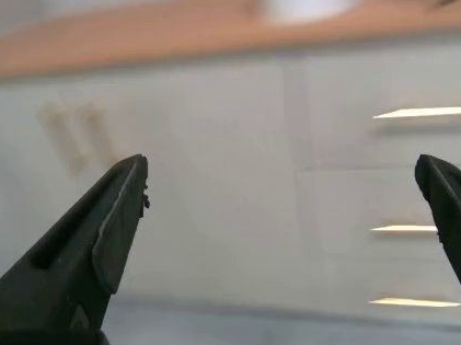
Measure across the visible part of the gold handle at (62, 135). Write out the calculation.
Physical size ≈ 14.5 cm
Endpoints: (48, 105), (79, 171)
Apparent size = √((79 - 48)² + (171 - 105)²) = 73 px
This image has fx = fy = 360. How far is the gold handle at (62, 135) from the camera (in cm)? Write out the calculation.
Distance from the camera = focal length · physical size / apparent size = 360 · 14.5 / 73 = 71.5 cm
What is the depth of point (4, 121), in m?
0.724
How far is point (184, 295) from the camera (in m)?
0.968
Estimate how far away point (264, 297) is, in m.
0.907
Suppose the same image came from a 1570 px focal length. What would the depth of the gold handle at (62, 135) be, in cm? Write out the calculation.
Distance from the camera = focal length · physical size / apparent size = 1570 · 14.5 / 73 = 311.8 cm
